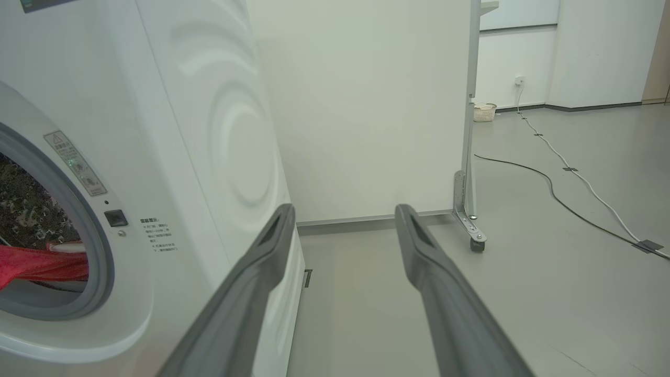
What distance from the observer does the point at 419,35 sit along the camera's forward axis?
75.0 cm

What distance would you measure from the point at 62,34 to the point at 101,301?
13.73 inches

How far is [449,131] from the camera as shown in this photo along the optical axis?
0.870 m

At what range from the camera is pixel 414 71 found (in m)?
0.793

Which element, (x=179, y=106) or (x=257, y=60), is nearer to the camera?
(x=179, y=106)

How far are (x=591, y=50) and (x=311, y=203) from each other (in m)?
3.328

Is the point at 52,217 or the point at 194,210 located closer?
the point at 194,210

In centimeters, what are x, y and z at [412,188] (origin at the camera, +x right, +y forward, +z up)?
(28.0, 96.2, 7.8)

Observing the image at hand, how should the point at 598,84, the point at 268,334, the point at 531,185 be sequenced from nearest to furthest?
the point at 268,334 → the point at 531,185 → the point at 598,84

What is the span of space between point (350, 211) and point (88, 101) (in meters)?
0.841

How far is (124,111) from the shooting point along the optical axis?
23.7 centimetres

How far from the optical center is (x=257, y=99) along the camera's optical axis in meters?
0.571

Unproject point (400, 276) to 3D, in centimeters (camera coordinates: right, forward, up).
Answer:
(20.3, 82.2, -21.4)

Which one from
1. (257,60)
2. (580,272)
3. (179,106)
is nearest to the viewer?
(179,106)

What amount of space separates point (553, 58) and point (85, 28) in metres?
4.071

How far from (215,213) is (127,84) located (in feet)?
0.572

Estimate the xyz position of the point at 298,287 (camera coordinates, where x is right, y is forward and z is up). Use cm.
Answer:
(-11.6, 76.4, -23.4)

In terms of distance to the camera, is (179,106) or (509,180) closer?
(179,106)

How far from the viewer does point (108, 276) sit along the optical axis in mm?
344

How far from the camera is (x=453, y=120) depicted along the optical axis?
0.854 m

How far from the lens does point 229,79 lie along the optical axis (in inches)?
17.31

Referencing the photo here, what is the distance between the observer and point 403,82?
31.83 inches

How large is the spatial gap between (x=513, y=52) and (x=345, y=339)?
3.633 meters
